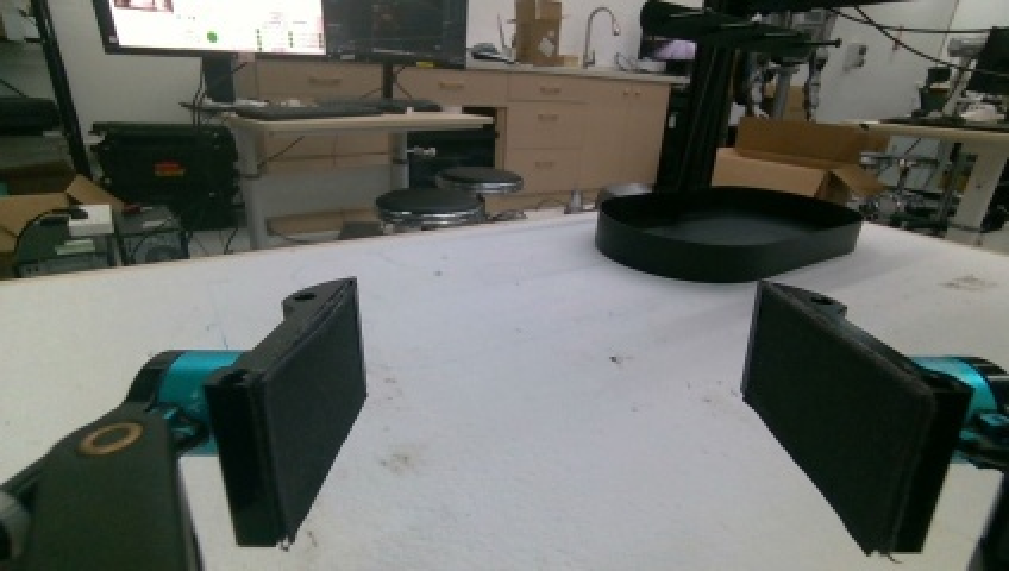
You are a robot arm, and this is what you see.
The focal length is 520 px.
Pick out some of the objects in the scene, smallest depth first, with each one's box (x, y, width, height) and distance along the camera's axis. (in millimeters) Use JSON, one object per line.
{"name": "wooden desk", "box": [0, 214, 1009, 357], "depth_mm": 237}
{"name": "black oval tray", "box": [595, 188, 266, 95], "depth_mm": 517}
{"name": "black keyboard", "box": [233, 102, 150, 19], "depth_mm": 1374}
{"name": "round stool", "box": [376, 188, 109, 45], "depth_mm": 1437}
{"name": "wooden desk", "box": [226, 112, 267, 138], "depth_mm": 1674}
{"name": "black keyboard", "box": [317, 98, 123, 16], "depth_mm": 1735}
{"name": "cardboard box", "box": [712, 117, 176, 88], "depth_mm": 1777}
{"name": "cardboard box", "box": [0, 164, 121, 114], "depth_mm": 2096}
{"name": "black storage case", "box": [93, 121, 145, 110], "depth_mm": 2264}
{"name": "wooden cabinet", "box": [578, 79, 91, 111], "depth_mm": 2907}

